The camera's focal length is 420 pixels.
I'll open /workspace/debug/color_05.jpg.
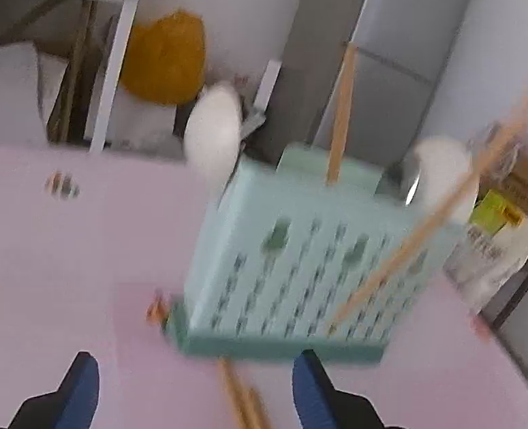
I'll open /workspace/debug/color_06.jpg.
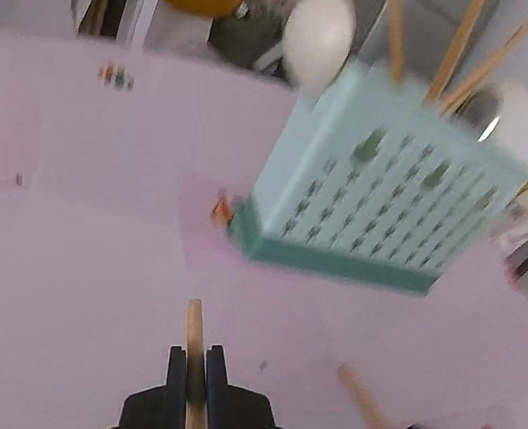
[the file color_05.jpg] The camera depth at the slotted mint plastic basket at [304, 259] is 0.26 metres.
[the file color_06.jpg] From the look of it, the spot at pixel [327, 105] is 0.23 metres from the camera.
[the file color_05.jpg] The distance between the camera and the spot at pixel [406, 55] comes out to 1.85 metres.
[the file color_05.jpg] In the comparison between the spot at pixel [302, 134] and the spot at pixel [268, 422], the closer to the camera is the spot at pixel [268, 422].
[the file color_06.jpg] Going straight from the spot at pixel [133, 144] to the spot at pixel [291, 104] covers 0.27 metres.
